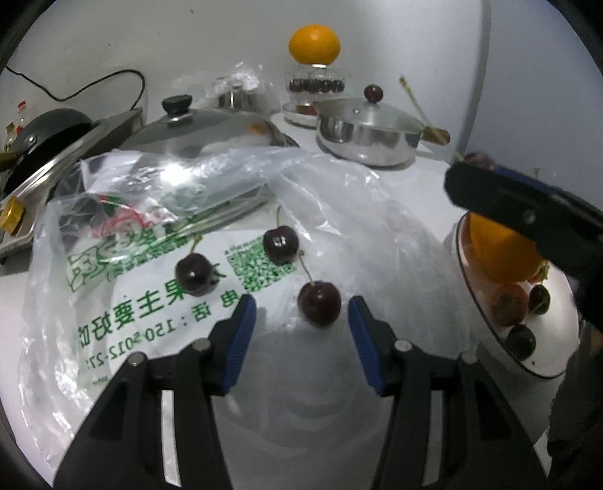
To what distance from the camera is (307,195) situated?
0.157 m

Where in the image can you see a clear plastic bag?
(158, 287)

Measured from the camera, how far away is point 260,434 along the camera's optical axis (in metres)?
0.090

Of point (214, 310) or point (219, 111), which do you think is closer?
point (214, 310)

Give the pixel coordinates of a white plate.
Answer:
(535,362)

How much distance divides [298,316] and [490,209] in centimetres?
12.3

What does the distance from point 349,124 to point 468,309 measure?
235mm

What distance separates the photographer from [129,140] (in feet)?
0.727

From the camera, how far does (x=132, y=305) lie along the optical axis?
13.8 centimetres

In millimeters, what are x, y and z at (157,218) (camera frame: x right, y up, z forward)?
(-118, 21, 164)

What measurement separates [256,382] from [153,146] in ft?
0.841

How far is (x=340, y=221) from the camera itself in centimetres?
15.0

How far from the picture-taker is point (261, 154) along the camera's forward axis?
151 mm

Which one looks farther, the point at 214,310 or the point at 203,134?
the point at 203,134

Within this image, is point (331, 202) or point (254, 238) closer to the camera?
point (331, 202)

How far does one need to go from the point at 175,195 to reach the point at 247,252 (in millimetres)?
75

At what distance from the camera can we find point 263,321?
0.140 m

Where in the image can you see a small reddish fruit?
(509, 303)

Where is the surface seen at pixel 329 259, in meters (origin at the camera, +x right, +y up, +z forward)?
(0.020, -0.011, 0.159)

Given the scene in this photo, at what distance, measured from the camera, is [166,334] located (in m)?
0.126

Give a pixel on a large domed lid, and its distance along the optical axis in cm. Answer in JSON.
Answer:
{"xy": [204, 140], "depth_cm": 22.5}
